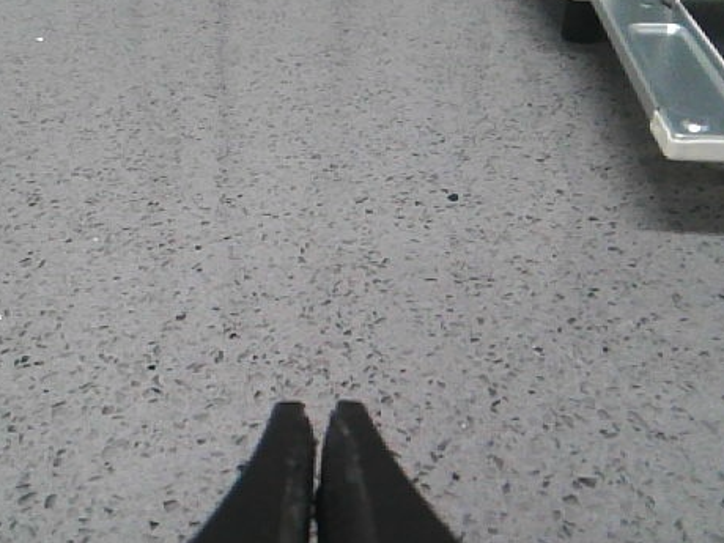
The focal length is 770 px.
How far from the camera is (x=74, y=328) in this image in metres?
0.207

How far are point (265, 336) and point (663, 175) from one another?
0.156 meters

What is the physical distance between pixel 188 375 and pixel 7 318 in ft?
0.189

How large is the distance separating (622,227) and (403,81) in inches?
5.19

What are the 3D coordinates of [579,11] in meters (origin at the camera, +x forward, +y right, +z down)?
(0.362, 0.100, -0.120)

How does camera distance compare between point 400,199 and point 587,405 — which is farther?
point 400,199

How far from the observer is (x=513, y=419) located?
18.4 cm

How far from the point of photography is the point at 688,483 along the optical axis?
0.171m

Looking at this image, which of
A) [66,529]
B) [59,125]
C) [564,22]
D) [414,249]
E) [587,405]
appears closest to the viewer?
[66,529]

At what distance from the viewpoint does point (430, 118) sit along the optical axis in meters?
0.310

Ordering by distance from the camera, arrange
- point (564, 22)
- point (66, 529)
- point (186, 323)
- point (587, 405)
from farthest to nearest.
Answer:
point (564, 22), point (186, 323), point (587, 405), point (66, 529)

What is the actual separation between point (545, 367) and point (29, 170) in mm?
192

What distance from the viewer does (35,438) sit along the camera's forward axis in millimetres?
177

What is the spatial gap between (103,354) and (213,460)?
47 millimetres

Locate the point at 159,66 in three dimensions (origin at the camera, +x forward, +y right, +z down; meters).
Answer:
(0.353, -0.094, -0.095)

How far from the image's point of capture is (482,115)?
1.028 ft

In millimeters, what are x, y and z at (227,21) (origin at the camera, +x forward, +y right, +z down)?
(405, -72, -133)

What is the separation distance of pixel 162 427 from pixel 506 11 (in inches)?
12.53

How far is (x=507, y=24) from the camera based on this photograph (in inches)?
15.73

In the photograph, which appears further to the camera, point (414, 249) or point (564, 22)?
point (564, 22)

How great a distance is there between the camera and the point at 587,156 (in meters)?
0.286

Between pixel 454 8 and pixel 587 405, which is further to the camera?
pixel 454 8

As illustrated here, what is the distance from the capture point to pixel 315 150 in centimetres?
28.9
